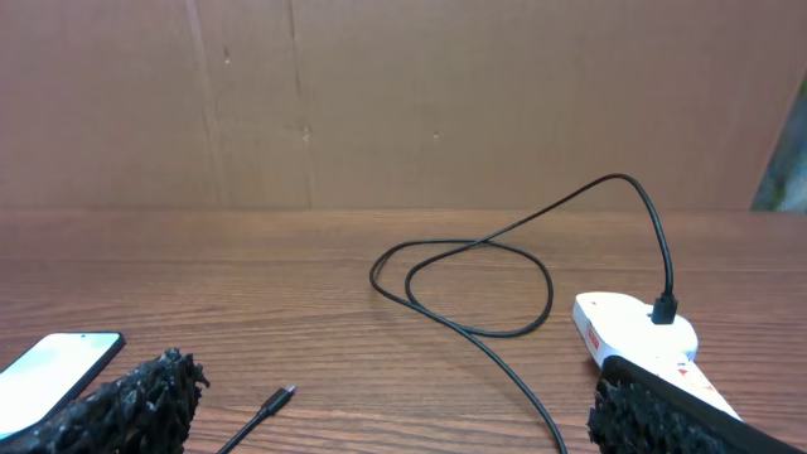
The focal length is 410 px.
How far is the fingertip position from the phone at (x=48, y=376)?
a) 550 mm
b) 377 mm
b)
